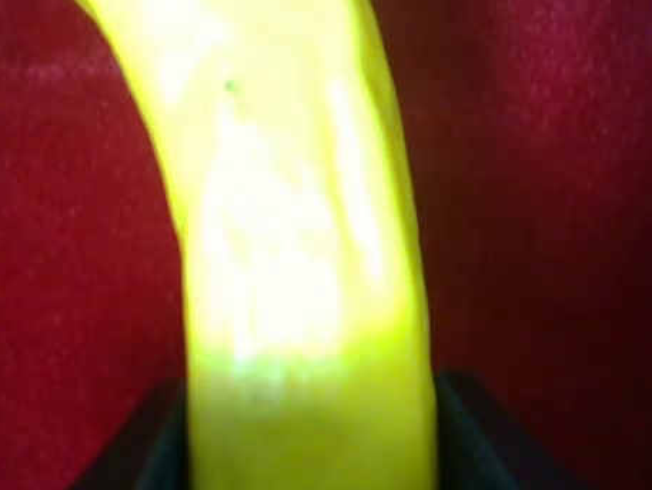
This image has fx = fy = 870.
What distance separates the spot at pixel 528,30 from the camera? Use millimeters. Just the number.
168

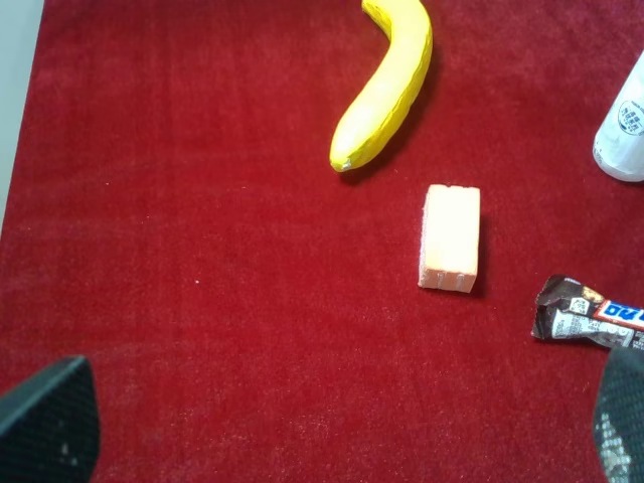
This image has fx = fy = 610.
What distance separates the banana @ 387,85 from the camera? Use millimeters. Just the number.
425

